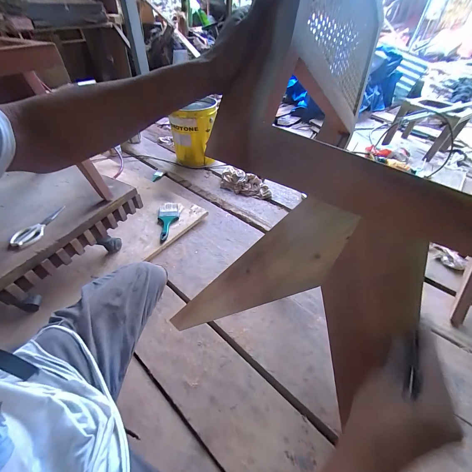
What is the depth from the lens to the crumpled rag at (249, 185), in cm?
132.5
